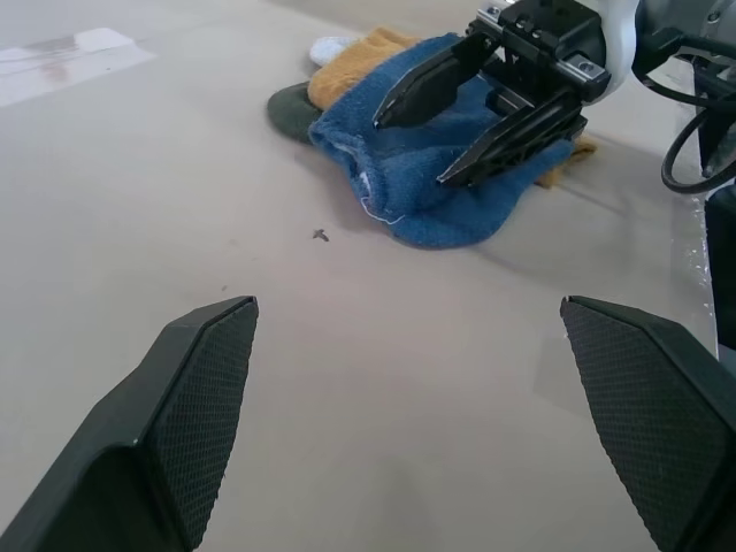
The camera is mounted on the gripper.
Which is the closer of the two, the spot at 367,67 or the spot at 2,206? Reply in plain English.
Answer: Out of the spot at 367,67 and the spot at 2,206, closest to the camera is the spot at 2,206.
Ranking the spot at 587,69 and the spot at 155,391 by distance from the camera, which comes out farther? Reply in plain English.
Answer: Between the spot at 587,69 and the spot at 155,391, the greater distance from the camera belongs to the spot at 587,69.
Please report the distance between the lens and the spot at 205,459. Reply in plain English.
Answer: From the viewpoint of this photo, the spot at 205,459 is 72 millimeters away.
Camera-to-spot at 457,277 range? Reply in plain English.
Answer: The spot at 457,277 is at a depth of 200 millimeters.
Has the spot at 692,460 got more than 200 millimeters of space between it and the camera?
Answer: no
